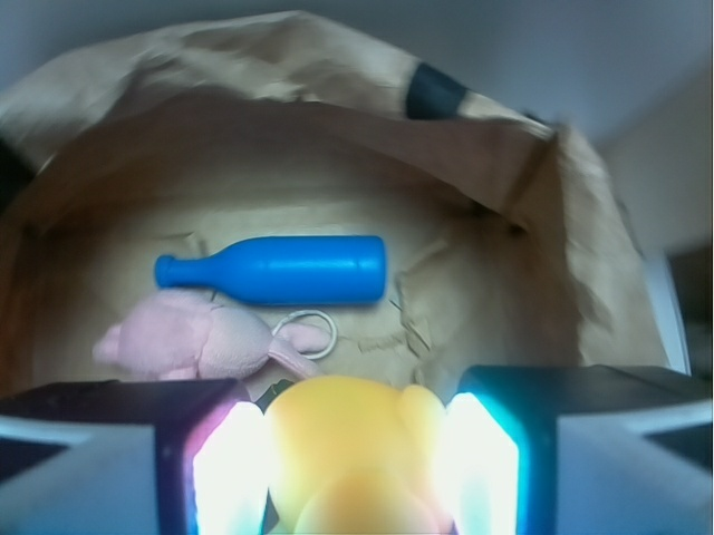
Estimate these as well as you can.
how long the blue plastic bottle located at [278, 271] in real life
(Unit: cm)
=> Approximately 11.2 centimeters.
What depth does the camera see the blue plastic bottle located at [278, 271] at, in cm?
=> 17.1 centimeters or so.
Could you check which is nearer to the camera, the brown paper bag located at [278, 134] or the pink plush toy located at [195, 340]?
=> The pink plush toy is in front.
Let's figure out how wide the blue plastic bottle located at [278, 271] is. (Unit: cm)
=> About 3.3 centimeters across.
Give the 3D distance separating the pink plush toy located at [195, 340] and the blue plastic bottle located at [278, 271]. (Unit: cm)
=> Somewhere around 4.7 centimeters.
